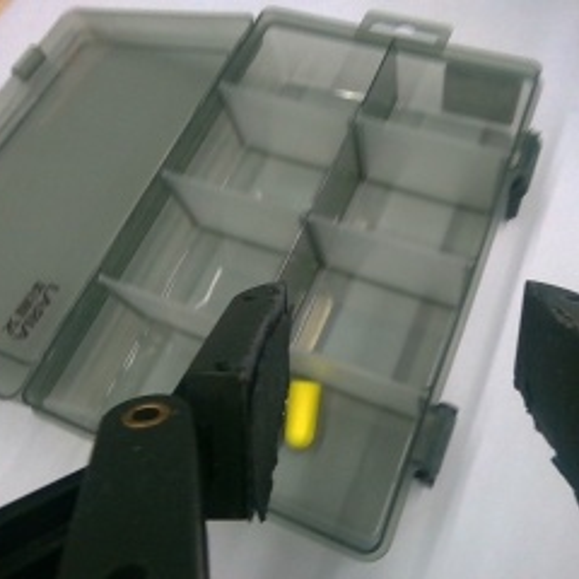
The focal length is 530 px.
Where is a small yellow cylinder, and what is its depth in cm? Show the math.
Position in the image: (305, 389)
Opposite edges: (297, 449), (306, 382)
Apparent span = √((306 − 297)² + (449 − 382)²) = 68 px
Physical span ≈ 2.5 cm
Depth = focal length × physical span / apparent span = 530 × 2.5 / 68 = 19.5 cm
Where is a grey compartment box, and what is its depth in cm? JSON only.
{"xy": [201, 155], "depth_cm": 23.1}
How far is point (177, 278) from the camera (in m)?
0.234
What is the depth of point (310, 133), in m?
0.232
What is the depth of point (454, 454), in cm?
19.8
